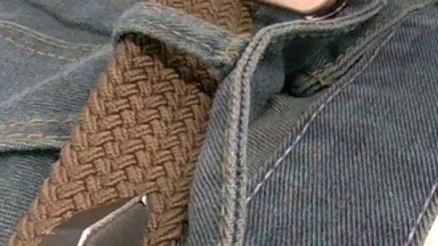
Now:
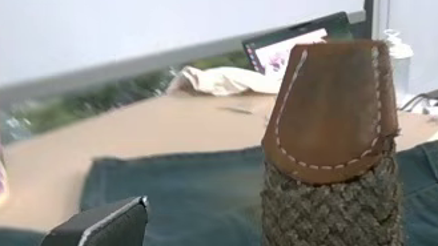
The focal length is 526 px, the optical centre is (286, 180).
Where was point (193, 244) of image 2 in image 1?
out of view
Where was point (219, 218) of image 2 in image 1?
out of view
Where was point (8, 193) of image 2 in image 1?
out of view
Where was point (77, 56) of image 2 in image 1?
out of view
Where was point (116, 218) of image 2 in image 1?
on the gripper
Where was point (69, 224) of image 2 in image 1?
on the gripper
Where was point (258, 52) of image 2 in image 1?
out of view
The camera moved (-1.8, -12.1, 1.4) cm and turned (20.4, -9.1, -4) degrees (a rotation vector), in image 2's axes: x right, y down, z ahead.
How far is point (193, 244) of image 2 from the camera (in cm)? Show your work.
Same point in image 1: out of view, so can't triangulate
Depth by eye ~ 34.1 cm
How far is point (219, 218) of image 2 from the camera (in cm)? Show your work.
Same point in image 1: out of view, so can't triangulate
Depth by eye ~ 38.5 cm
